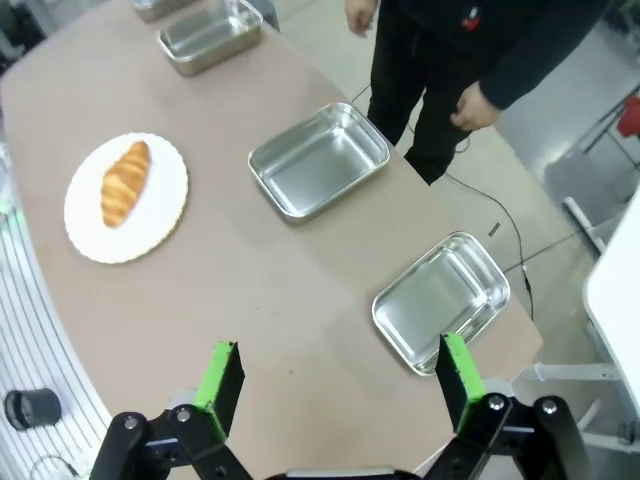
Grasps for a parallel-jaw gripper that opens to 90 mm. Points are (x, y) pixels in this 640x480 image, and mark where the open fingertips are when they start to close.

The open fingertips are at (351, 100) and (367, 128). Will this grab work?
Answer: No

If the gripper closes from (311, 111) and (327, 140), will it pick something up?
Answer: Yes

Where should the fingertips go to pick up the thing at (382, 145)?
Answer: [[263, 137], [305, 154]]

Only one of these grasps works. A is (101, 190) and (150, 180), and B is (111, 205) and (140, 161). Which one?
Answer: A

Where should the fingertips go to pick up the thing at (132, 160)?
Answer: [[99, 197], [146, 196]]

